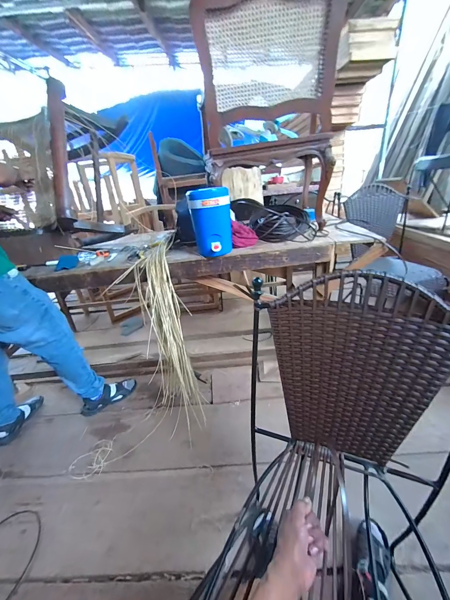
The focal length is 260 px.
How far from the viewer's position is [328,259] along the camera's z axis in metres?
1.14

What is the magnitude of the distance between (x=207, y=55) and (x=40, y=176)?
2.841 feet

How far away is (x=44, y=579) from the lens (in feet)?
2.63

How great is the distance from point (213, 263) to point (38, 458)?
1.25m

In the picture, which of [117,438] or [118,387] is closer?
[117,438]

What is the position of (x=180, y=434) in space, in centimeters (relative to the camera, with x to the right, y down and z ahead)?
(-20.5, 62.4, 118.6)

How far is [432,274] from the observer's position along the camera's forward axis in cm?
130.7

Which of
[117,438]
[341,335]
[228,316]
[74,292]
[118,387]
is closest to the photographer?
[341,335]

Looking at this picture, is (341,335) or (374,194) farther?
(374,194)

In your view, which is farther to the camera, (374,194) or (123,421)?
(374,194)

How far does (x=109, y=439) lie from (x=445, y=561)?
1.27m

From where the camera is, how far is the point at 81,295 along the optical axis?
2602 mm

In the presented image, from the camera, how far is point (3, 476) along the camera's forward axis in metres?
1.13

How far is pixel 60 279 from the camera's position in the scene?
3.834 ft

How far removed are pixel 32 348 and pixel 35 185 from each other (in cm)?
77.6

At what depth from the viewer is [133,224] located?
1.80 m

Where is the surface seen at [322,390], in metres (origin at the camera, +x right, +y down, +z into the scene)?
(0.215, 0.200, 0.564)

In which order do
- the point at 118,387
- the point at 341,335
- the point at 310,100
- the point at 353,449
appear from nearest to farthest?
the point at 341,335, the point at 353,449, the point at 310,100, the point at 118,387

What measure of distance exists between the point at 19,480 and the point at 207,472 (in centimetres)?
80.9

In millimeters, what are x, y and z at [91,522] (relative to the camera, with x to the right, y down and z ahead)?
(-485, 808, 925)

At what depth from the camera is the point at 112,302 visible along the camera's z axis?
2.18 metres

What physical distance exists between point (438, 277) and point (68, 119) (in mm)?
1982

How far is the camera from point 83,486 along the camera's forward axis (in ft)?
3.36
